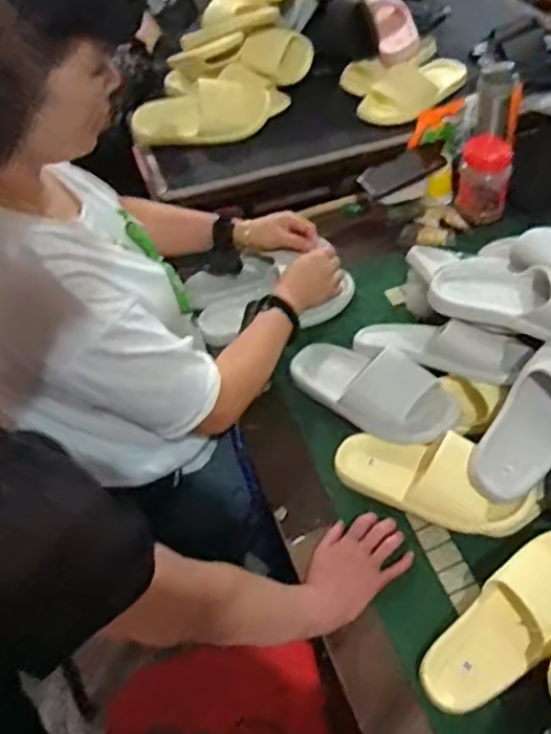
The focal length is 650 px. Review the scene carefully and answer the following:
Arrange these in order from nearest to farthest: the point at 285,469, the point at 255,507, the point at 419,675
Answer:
the point at 419,675 → the point at 285,469 → the point at 255,507

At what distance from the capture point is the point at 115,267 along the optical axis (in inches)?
29.82

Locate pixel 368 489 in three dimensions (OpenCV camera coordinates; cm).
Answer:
(12.2, 16.0, 82.6)

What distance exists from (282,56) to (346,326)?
0.556 m

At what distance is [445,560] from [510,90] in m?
0.825

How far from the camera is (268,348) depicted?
2.933 feet

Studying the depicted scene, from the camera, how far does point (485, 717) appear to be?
64.3cm

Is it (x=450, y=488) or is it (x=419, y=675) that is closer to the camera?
(x=419, y=675)

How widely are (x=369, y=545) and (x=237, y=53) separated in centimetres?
93.7

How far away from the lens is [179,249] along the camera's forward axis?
1.077 meters

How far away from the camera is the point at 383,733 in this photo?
2.170ft

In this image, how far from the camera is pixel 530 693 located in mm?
639

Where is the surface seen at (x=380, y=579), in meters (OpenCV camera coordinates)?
(0.127, 0.254, 0.755)

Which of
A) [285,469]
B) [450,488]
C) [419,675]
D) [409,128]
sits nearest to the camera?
[419,675]

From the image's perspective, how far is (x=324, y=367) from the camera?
37.43 inches

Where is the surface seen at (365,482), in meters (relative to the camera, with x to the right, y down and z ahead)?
(0.118, 0.151, 0.830)

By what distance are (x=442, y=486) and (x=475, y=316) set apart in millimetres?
232

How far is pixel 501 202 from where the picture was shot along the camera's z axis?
3.772 feet

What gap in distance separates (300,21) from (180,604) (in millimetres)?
1124

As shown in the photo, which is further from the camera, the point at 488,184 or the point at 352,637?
the point at 488,184

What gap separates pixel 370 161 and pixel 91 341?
67.8 centimetres

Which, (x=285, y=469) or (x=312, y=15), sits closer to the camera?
(x=285, y=469)

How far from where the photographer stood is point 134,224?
94.0 cm
